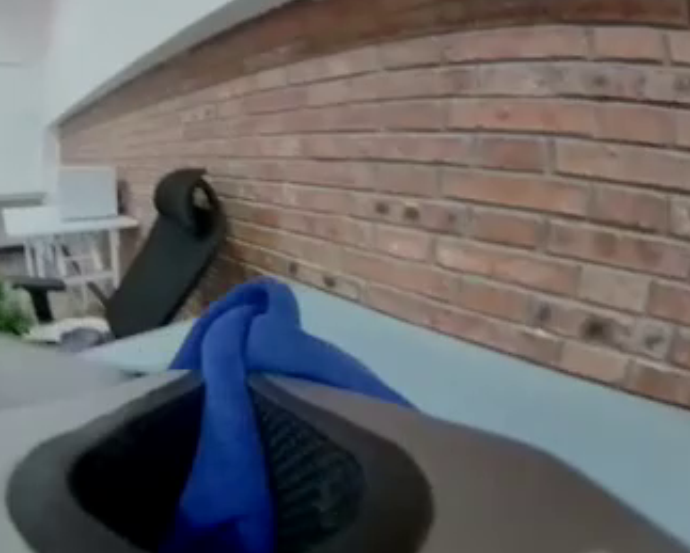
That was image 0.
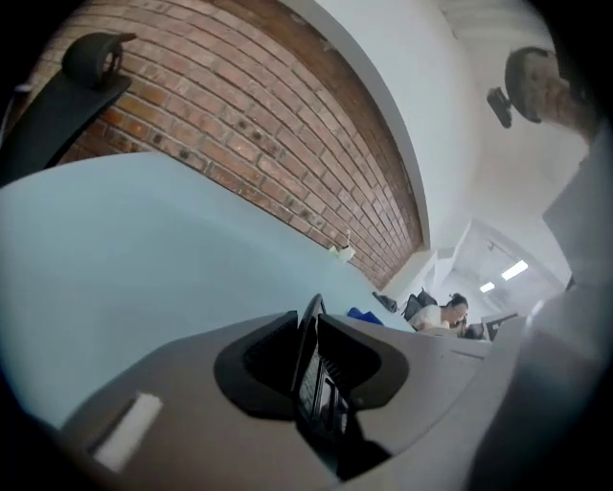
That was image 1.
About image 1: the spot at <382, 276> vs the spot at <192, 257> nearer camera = spot at <192, 257>
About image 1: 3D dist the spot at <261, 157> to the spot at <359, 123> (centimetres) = 46.2
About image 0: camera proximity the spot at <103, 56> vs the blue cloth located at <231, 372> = blue cloth located at <231, 372>
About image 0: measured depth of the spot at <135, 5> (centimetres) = 75.8
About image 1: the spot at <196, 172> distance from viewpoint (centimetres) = 38.2
